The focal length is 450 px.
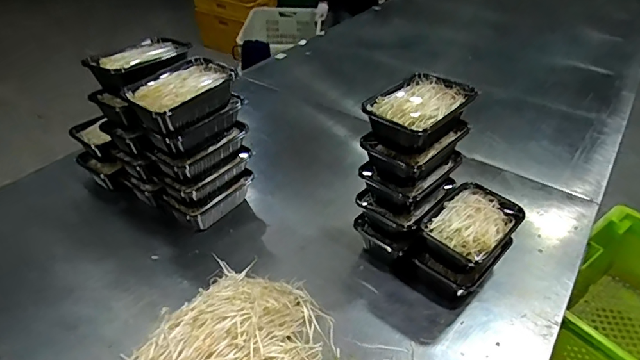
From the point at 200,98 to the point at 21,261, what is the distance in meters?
0.490

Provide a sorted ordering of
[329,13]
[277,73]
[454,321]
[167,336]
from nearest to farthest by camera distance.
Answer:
[167,336] → [454,321] → [277,73] → [329,13]

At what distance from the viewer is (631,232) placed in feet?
3.532

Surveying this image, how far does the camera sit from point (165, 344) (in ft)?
2.132

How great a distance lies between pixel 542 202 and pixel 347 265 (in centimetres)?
49.4

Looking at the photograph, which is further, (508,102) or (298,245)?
(508,102)

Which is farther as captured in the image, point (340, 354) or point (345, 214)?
point (345, 214)

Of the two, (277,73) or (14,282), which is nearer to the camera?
(14,282)

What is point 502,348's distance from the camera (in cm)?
71.9

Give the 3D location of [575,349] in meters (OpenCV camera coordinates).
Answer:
(0.495, 0.329, 0.871)

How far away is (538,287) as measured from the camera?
32.45 inches

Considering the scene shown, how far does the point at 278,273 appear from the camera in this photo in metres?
0.826

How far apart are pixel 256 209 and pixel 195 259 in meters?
0.185

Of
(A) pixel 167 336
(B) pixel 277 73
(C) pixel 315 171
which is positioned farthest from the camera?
(B) pixel 277 73

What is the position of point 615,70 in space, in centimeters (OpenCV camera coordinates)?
(101.4, -37.6, 154.3)

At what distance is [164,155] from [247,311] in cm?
33.3

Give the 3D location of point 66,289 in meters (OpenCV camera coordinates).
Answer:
(-0.453, 0.196, 0.802)

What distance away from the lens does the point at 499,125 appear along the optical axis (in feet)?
3.986

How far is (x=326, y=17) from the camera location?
8.639 feet

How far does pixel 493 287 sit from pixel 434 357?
0.654ft

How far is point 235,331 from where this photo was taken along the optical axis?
65.3 centimetres

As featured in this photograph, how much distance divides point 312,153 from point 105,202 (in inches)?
19.54

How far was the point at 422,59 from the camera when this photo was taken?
5.437ft
